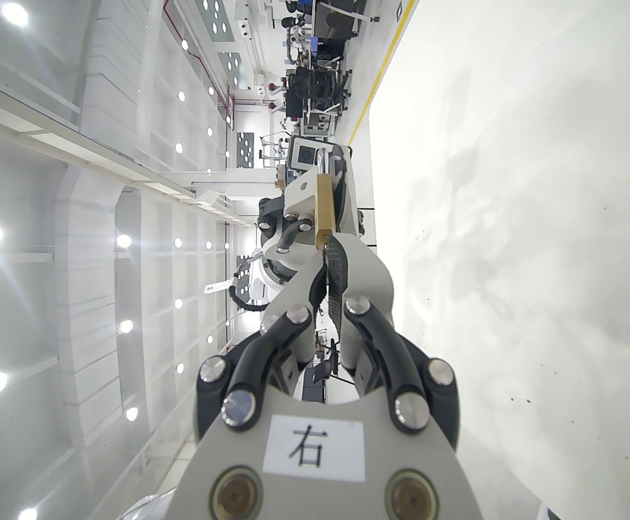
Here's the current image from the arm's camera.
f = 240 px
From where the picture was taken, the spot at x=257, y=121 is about 624 cm away.
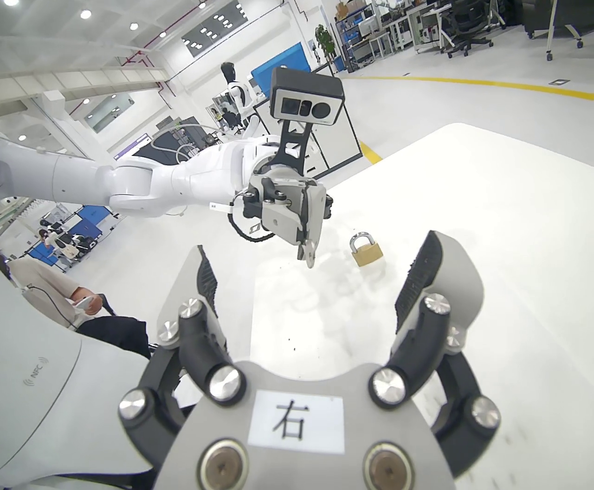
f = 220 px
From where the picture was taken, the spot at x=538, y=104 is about 157 cm away.
